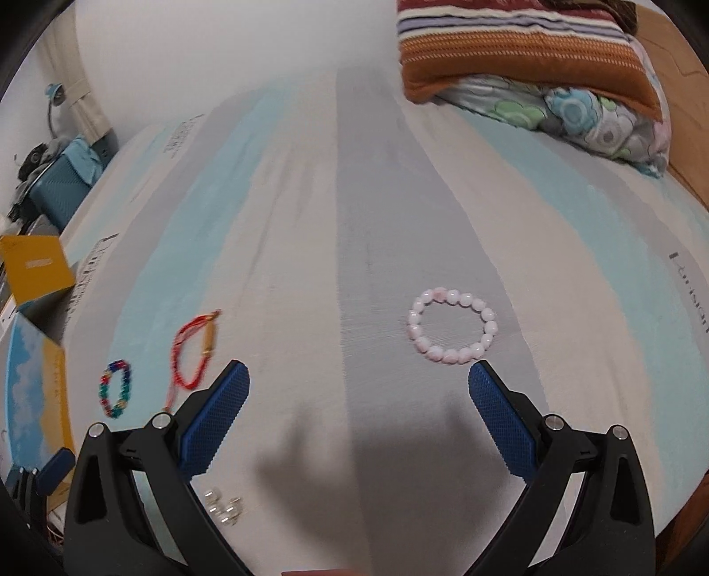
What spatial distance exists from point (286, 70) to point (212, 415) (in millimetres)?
1076

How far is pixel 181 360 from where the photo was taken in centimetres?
20.8

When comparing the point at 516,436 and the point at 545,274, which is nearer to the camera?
the point at 516,436

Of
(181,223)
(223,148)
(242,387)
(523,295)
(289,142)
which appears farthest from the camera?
(223,148)

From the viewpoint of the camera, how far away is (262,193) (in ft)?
1.20

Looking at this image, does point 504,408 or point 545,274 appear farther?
point 545,274

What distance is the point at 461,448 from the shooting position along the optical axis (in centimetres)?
15.5

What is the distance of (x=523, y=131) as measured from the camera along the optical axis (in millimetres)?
459

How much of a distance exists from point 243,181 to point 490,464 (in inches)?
18.91

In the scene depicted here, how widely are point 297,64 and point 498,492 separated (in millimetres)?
1152

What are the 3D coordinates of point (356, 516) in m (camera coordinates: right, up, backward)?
(-0.004, -0.150, -0.134)

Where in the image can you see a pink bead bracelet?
(452, 326)

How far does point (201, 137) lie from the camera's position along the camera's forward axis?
1.938 feet

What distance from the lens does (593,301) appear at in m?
0.20

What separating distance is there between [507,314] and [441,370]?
3.10 inches

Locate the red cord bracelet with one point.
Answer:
(193, 350)

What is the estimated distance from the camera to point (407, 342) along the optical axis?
206 mm

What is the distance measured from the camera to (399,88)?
605 mm

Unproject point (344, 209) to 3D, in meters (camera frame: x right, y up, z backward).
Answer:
(-0.020, 0.094, -0.315)
